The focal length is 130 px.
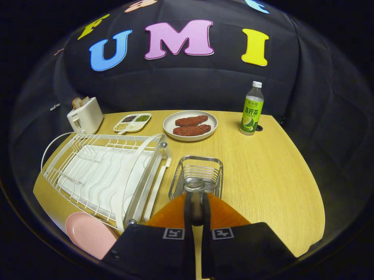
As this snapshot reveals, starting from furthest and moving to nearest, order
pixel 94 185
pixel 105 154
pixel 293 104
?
pixel 293 104, pixel 105 154, pixel 94 185

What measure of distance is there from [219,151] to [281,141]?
0.242 meters

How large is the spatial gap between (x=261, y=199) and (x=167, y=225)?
0.232 metres

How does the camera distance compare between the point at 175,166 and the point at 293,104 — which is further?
the point at 293,104

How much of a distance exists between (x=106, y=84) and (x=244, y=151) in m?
0.827

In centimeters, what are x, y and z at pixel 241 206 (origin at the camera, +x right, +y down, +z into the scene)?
(10.6, 15.4, 20.6)

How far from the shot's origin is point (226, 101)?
64.6cm

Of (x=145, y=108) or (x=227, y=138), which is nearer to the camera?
(x=227, y=138)

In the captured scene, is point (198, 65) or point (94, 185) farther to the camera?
point (198, 65)

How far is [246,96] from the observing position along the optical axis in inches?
13.94

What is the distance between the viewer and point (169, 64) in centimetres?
52.8

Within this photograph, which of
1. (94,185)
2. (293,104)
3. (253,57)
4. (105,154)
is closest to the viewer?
(94,185)

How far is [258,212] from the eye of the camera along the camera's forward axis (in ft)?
0.609

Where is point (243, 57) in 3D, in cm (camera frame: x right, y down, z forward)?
(26.9, -49.0, 47.2)

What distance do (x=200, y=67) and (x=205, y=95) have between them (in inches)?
6.85

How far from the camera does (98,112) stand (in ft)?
1.784

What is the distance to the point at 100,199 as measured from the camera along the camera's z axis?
0.223 meters

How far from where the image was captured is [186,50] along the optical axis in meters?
0.475

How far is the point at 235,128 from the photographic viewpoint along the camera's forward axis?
1.484 feet

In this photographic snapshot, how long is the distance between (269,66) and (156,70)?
0.612 meters

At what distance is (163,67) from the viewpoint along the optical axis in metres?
0.540

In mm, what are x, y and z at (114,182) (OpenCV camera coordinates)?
(-186, 120, 267)

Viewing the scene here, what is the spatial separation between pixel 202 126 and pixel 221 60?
0.420 meters
